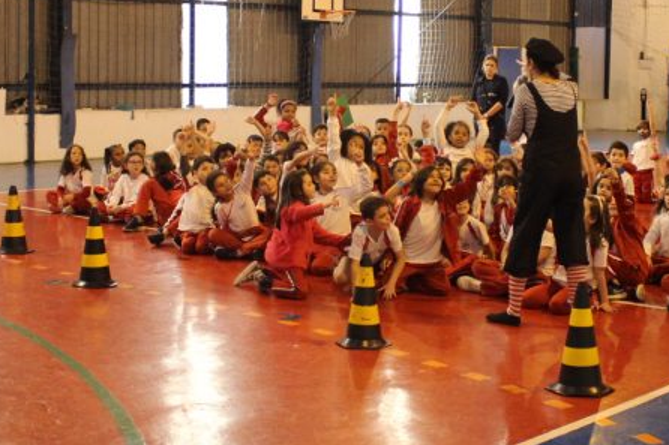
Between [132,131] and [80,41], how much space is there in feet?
5.98

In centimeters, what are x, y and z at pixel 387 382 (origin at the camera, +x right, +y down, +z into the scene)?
(30, 90, 684)

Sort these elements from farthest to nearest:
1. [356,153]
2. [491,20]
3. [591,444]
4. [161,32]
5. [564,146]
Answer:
1. [491,20]
2. [161,32]
3. [356,153]
4. [564,146]
5. [591,444]

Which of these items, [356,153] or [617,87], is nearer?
[356,153]

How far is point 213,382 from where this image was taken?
22.4ft

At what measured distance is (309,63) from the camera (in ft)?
81.6

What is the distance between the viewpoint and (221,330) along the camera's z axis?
8140 millimetres

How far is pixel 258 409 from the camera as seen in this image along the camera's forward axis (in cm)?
632

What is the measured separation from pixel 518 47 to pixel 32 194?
680 inches

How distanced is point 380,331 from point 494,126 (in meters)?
7.72

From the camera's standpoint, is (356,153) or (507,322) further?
(356,153)

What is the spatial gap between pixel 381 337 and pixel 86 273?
9.39 ft

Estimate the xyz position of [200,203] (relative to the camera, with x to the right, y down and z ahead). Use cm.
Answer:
(-123, -19, 1123)

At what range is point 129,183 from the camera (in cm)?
1313

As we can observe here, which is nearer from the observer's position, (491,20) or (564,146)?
(564,146)

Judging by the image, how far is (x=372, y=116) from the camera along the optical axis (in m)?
25.7

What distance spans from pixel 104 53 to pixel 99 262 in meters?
12.9

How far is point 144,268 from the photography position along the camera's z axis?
10426 millimetres

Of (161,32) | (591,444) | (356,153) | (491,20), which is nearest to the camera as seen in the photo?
(591,444)

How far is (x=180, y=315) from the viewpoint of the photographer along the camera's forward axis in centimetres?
860

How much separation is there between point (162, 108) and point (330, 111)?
8533 millimetres

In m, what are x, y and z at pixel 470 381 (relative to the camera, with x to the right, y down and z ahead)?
(0.77, 0.90, 6.86)

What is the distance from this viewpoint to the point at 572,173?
7.41 meters
